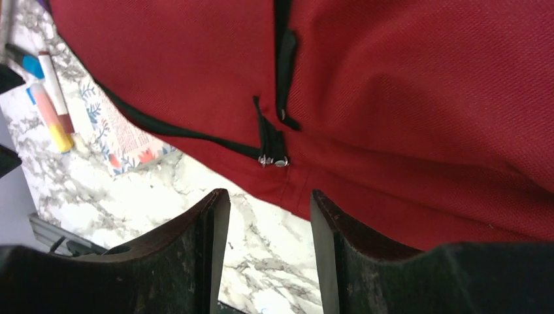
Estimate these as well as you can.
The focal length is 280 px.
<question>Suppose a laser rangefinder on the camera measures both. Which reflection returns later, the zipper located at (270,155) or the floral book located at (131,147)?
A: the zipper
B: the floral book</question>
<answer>B</answer>
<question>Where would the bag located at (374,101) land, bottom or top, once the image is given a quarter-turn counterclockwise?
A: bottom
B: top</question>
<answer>B</answer>
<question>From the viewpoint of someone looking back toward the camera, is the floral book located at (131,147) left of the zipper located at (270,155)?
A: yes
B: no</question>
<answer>B</answer>
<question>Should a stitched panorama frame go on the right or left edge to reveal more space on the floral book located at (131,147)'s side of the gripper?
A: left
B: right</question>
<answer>A</answer>
